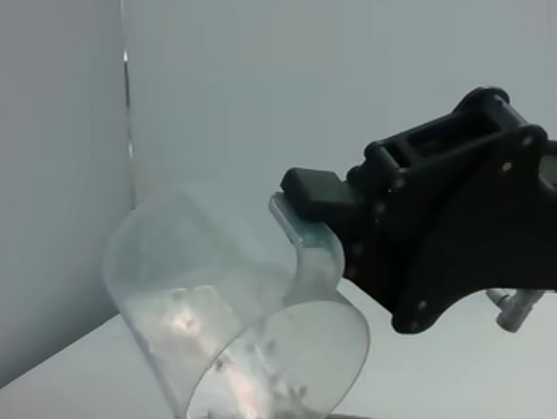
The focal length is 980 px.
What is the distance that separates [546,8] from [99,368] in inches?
17.88

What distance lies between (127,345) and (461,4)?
39.0cm

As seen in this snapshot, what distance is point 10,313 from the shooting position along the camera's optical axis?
28.09 inches

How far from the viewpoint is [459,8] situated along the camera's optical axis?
83.3 cm

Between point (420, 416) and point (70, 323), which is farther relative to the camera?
point (70, 323)

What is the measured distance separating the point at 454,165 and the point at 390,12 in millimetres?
541

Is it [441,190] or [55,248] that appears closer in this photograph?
[441,190]

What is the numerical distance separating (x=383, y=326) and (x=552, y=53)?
0.26 metres

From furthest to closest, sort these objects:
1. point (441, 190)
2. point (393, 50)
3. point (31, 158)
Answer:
point (393, 50) > point (31, 158) > point (441, 190)

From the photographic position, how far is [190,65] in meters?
0.90

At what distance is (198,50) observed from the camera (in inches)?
35.33

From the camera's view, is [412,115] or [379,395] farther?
[412,115]

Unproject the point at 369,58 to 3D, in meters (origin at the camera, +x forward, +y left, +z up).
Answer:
(0.863, -0.078, 0.130)

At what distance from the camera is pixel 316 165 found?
90.1 cm

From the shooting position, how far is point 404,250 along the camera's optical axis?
34.5 centimetres

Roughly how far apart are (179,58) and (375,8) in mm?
183

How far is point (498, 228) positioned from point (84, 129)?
1.796 feet

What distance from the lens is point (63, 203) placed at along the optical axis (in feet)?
2.61

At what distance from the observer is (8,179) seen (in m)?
0.70

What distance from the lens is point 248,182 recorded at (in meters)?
0.92

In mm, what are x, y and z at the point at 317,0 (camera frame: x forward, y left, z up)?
(861, -33, 180)

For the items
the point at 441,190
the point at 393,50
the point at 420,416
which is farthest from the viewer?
the point at 393,50

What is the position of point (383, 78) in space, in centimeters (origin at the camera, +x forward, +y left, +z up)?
(86.5, -9.0, 11.3)
